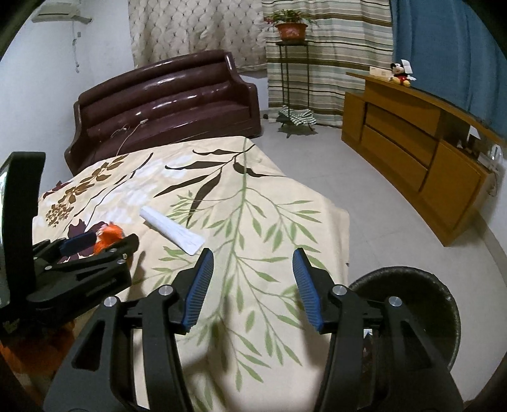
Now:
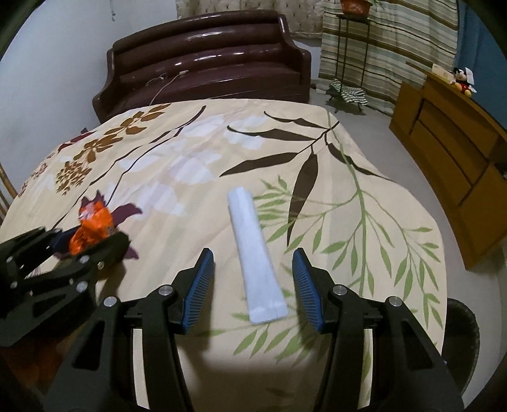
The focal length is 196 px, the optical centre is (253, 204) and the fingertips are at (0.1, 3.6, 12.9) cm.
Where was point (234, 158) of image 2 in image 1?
[165, 186]
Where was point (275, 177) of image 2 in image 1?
[187, 191]
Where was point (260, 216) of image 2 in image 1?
[171, 214]
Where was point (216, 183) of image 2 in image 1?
[151, 202]
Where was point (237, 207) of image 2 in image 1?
[147, 214]
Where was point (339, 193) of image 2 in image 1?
[228, 192]
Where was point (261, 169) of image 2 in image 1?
[180, 188]
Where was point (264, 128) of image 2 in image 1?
[190, 163]
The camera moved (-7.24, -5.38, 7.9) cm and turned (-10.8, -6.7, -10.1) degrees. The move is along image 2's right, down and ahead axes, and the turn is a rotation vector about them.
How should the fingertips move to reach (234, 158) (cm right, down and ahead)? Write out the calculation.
In image 1: (165, 186)
Lens distortion: too large to triangulate
Estimated depth ≈ 20.2 cm
Right of the camera ≈ -2.0 cm
Down from the camera ≈ -4.9 cm
Offset = (right, down, depth) − fingertips = (-2.0, -4.9, 20.2) − (0.1, 3.6, 12.9) = (-2.1, -8.5, 7.3) cm
Would the fingertips close on that exact spot? no
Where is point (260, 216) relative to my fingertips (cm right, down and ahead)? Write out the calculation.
In image 1: (171, 214)
Lens distortion: too large to triangulate
Estimated depth ≈ 14.8 cm
Right of the camera = (x − centre x) × depth ÷ focal length = (260 − 253) × 14.8 ÷ 196 = 0.5 cm
Down from the camera = (y − centre y) × depth ÷ focal length = (216 − 204) × 14.8 ÷ 196 = 0.9 cm
Offset = (right, down, depth) − fingertips = (0.5, 0.9, 14.8) − (0.1, 3.6, 12.9) = (0.4, -2.7, 1.9) cm
Would the fingertips close on that exact spot? no
